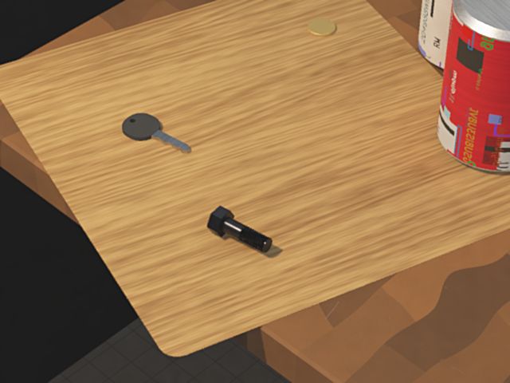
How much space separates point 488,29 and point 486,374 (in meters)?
0.204

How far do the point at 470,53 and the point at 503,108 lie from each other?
0.041 m

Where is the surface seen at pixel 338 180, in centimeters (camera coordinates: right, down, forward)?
(5.3, -0.7, 93.4)

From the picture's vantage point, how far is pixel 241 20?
1.059m

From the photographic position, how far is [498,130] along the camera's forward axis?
0.913 m

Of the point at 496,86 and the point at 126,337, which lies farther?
the point at 126,337

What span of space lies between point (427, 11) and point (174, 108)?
18.3 cm

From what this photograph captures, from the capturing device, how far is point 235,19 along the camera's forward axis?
1.060 metres

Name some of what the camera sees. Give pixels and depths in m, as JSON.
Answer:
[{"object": "key", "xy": [149, 131], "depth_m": 0.963}]

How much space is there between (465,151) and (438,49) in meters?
0.099

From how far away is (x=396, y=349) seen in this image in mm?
831

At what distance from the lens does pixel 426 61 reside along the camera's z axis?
102.6 cm

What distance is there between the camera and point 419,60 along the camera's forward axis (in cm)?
102.7

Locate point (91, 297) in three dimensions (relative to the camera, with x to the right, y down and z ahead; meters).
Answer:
(-0.201, 0.130, 1.817)

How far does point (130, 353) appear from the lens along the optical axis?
6.149ft

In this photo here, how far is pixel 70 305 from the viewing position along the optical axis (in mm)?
1793

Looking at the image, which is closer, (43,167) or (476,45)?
(476,45)
